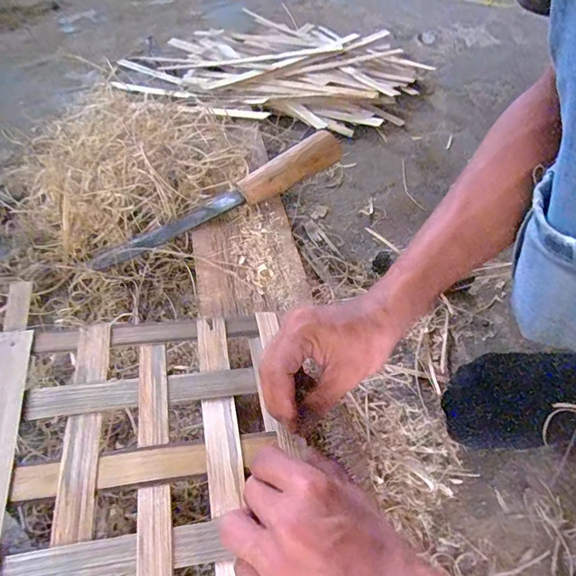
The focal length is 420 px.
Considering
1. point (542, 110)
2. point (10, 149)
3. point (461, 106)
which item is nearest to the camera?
point (542, 110)

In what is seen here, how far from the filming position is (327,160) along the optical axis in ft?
1.660

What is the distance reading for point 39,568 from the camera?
24.9 centimetres

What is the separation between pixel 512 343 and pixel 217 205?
0.359 metres

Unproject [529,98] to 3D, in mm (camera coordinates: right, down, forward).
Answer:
(195, -153, 338)

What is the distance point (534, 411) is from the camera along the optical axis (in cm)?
38.0

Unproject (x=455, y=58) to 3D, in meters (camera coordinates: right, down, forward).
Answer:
(0.370, -0.509, 0.926)

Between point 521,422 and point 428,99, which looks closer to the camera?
point 521,422

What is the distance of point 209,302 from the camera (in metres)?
0.411

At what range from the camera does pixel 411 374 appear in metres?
0.410

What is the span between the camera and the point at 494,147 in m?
0.340

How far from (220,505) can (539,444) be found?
0.276 m

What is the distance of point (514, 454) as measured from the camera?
1.196 ft

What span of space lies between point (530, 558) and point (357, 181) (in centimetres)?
48.1

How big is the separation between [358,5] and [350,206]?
3.048 ft

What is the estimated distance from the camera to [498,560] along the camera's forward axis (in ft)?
1.056

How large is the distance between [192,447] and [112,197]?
0.299m

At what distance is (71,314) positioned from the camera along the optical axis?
420 mm

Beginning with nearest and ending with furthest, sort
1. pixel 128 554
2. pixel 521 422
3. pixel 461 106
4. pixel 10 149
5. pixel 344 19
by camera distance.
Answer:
pixel 128 554
pixel 521 422
pixel 10 149
pixel 461 106
pixel 344 19

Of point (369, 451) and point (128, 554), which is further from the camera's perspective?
point (369, 451)

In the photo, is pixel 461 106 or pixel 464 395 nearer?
pixel 464 395

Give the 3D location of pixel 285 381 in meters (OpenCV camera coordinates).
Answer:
(-0.002, 0.064, 0.286)

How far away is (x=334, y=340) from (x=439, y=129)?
1.869 ft
